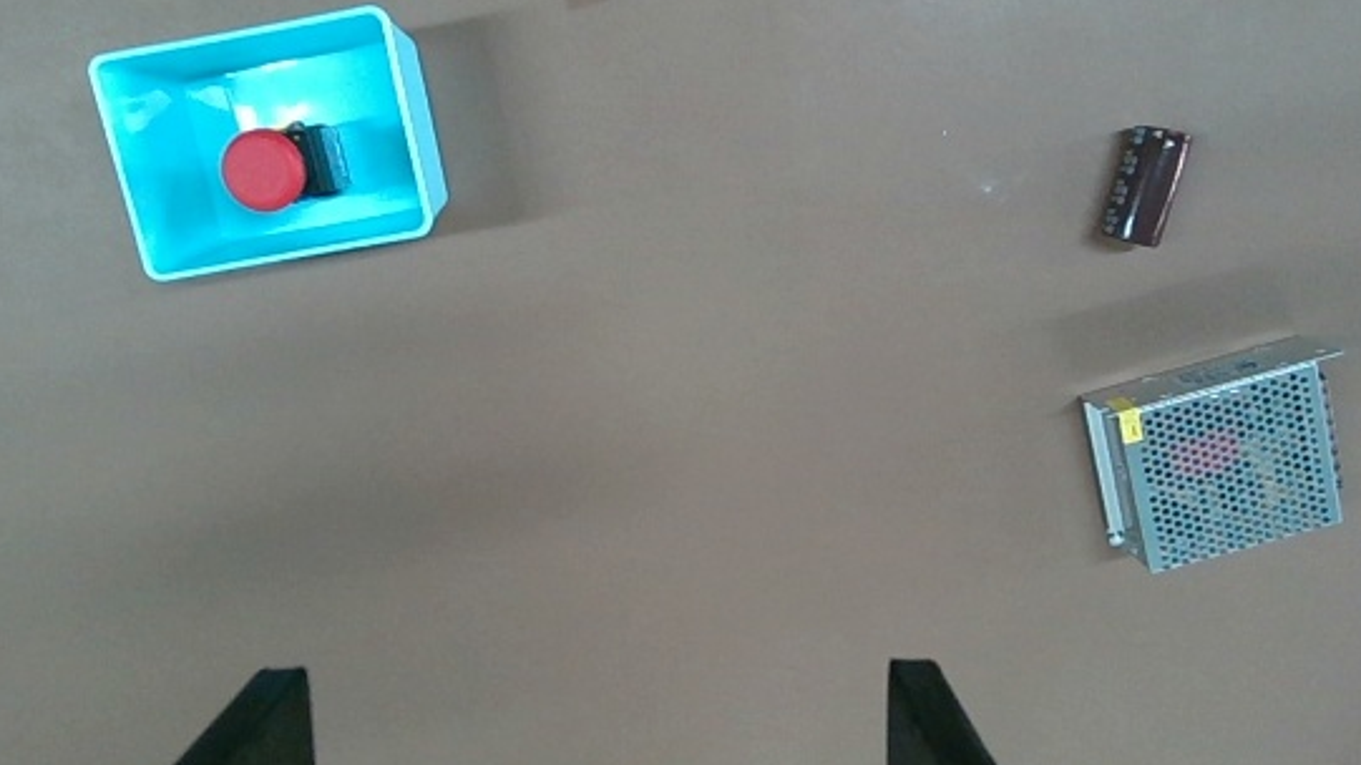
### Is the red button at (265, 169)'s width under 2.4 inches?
yes

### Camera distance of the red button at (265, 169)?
approximately 44.9 centimetres

